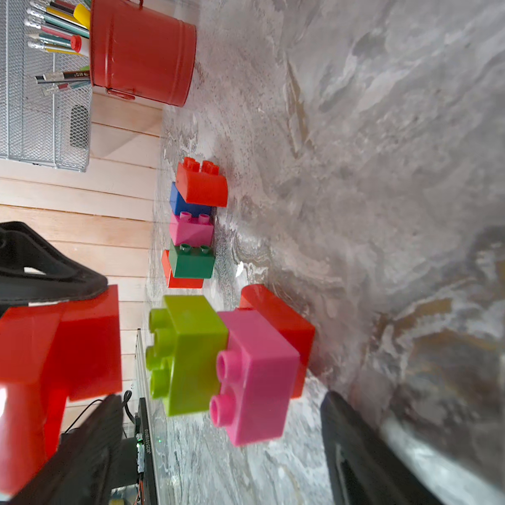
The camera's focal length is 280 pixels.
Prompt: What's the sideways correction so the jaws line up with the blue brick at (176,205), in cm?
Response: Roughly 4.2 centimetres left.

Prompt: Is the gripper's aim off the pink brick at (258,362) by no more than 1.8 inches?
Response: yes

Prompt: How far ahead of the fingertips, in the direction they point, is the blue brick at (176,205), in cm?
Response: Looks like 16.3 centimetres.

